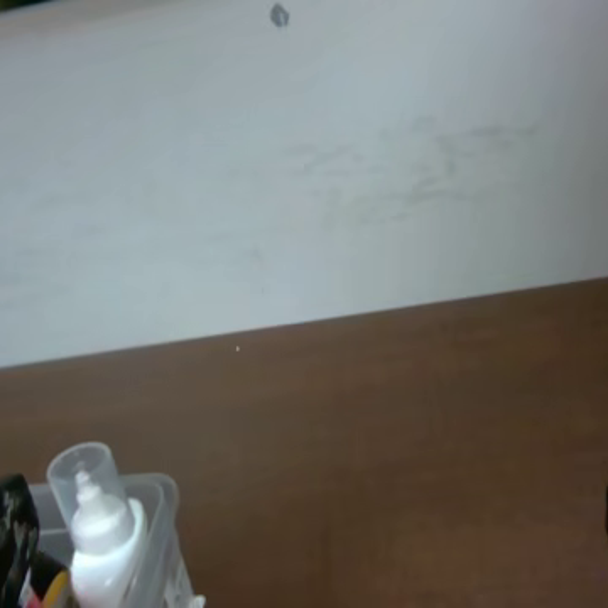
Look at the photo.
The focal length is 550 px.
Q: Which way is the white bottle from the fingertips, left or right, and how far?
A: 9.2 cm to the left.
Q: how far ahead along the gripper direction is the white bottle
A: 12.1 cm.
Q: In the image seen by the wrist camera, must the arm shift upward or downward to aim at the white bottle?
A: Down.
